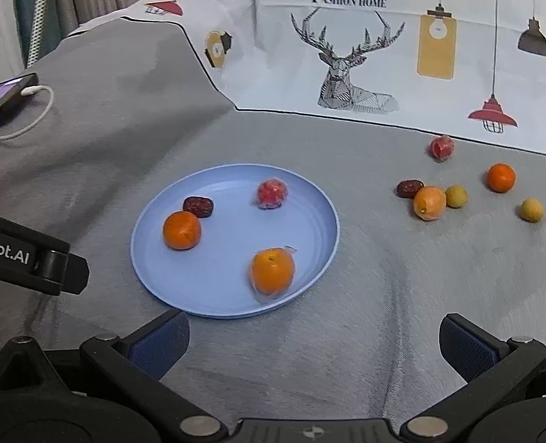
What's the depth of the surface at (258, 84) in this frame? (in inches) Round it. 24
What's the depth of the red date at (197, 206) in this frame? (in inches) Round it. 16
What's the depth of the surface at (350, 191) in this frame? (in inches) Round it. 17
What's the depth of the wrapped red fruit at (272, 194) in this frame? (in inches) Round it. 16
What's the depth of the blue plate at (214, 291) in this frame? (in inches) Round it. 13
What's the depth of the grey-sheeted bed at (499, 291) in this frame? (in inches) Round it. 12
